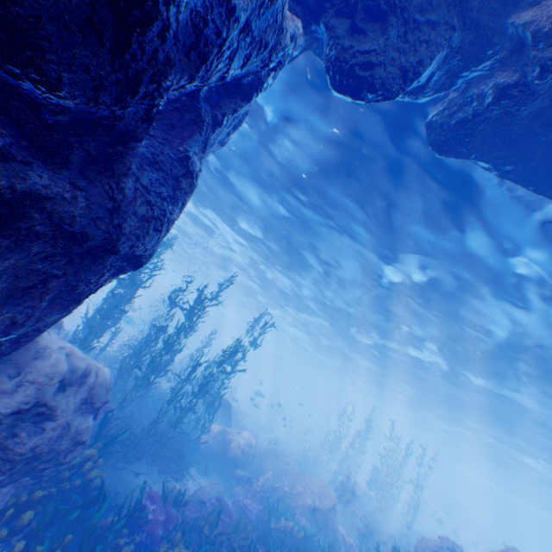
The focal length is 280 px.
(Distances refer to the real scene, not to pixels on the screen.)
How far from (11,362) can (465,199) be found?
12022mm

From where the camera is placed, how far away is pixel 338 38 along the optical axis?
5035mm

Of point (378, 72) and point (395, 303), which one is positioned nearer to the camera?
point (378, 72)

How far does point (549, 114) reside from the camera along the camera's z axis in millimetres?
5246

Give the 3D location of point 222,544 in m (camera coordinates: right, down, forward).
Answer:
(-1.56, 7.77, 7.98)

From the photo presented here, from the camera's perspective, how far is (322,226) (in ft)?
47.8

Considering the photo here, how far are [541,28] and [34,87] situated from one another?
6316 mm

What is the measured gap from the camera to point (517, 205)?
8312 millimetres

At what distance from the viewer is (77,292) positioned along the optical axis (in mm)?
3836

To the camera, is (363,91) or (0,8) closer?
(0,8)

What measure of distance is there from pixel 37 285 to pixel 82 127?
6.25ft

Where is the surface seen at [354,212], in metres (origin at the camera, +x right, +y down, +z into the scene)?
(3.54, -2.84, 12.37)

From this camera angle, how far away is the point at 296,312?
30.0 m

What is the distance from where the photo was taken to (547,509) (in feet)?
140

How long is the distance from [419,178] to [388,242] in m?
3.92

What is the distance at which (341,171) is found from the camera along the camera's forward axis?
35.6ft

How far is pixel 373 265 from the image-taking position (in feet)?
48.8

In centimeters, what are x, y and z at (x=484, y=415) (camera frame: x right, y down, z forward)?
(1835, 1227, 2431)

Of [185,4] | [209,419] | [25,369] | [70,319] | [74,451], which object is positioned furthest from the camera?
[70,319]

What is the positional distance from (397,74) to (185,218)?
22.4 metres

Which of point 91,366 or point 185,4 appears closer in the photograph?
point 185,4

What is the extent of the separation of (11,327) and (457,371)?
24.2m

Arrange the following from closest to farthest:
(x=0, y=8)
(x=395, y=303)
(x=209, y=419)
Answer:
1. (x=0, y=8)
2. (x=209, y=419)
3. (x=395, y=303)
